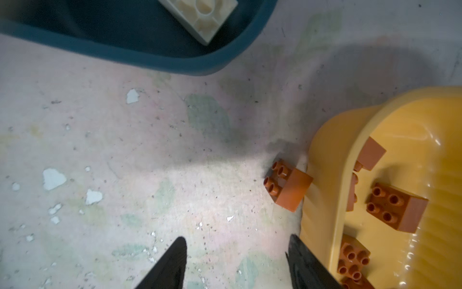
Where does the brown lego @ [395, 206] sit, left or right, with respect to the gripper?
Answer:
right
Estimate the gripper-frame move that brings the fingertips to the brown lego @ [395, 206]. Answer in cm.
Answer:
right by 14.8 / down by 2.1 / forward by 4.8
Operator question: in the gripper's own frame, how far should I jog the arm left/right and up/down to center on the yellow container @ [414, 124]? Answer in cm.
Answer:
right by 17.9 / up by 3.8
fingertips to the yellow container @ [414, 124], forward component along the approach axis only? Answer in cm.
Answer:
9.0
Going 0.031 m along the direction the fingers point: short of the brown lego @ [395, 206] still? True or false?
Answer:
true
